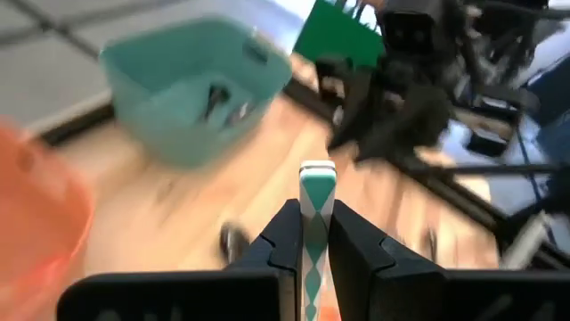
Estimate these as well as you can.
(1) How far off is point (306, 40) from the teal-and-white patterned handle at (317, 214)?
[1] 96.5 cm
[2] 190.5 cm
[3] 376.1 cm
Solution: 2
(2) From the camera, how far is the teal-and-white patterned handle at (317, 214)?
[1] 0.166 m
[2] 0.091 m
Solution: 2
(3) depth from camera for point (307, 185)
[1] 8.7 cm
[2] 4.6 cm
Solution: 1
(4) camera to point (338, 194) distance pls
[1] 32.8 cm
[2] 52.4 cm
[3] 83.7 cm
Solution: 2
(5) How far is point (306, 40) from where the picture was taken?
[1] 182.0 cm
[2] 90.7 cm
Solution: 1
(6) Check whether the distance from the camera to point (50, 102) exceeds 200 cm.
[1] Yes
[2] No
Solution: 2
